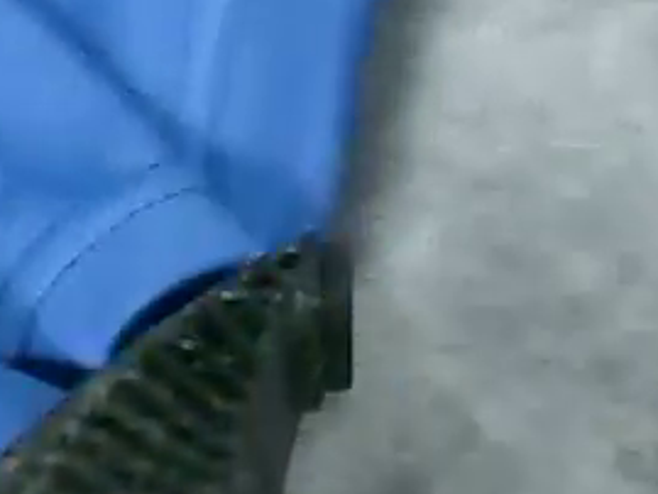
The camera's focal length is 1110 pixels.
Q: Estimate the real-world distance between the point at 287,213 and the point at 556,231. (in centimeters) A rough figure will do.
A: About 4 centimeters.
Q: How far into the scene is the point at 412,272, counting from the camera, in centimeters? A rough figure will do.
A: 17 centimeters, roughly.
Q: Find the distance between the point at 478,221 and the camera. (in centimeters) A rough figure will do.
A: 17 centimeters.
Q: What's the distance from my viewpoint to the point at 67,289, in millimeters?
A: Somewhere near 143 millimeters.
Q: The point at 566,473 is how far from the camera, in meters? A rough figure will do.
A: That's 0.17 meters.
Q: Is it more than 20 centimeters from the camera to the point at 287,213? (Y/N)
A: N
